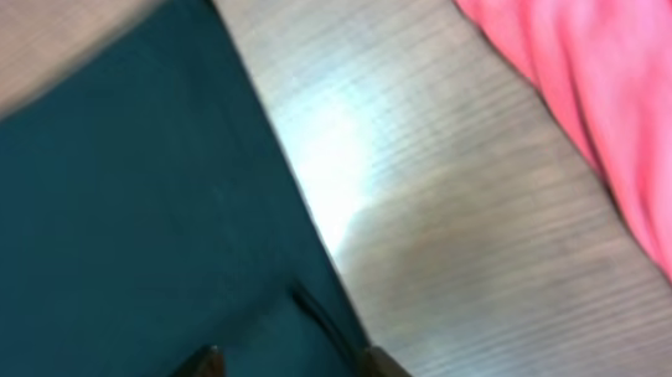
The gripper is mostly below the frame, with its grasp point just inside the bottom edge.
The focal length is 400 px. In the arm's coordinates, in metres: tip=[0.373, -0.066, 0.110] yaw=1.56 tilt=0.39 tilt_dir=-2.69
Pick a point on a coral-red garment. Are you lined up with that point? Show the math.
Coral-red garment: pixel (596, 47)
Spot straight below the gripper: (331, 268)
Error right in the picture ≈ 0.112 m
Error up in the picture ≈ 0.101 m
Picture right, in the arm's axes = (cos(yaw), sin(yaw)) = (cos(1.56), sin(1.56)) = (0.011, 1.000)
Picture up, in the arm's axes = (-sin(yaw), cos(yaw)) = (-1.000, 0.011)
Move = error right · picture right + error up · picture up = 0.112 · (0.011, 1.000) + 0.101 · (-1.000, 0.011) = (-0.100, 0.113) m
Target = tip + move = (0.373, -0.066) + (-0.100, 0.113) = (0.273, 0.047) m
Length of the move = √((-0.100)² + 0.113²) = 0.151 m
Lined up (within 0.02 m)? 0.151 ≥ 0.02, so no
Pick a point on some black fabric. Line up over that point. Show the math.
Black fabric: pixel (109, 246)
Spot straight below the gripper: (331, 268)
Error right in the picture ≈ -0.130 m
Error up in the picture ≈ 0.008 m
Picture right, in the arm's axes = (cos(yaw), sin(yaw)) = (cos(1.56), sin(1.56)) = (0.011, 1.000)
Picture up, in the arm's axes = (-sin(yaw), cos(yaw)) = (-1.000, 0.011)
Move = error right · picture right + error up · picture up = -0.130 · (0.011, 1.000) + 0.008 · (-1.000, 0.011) = (-0.009, -0.130) m
Target = tip + move = (0.373, -0.066) + (-0.009, -0.130) = (0.364, -0.196) m
Length of the move = √((-0.009)² + (-0.130)²) = 0.130 m
Already lined up (within 0.02 m)? 0.130 ≥ 0.02, so no
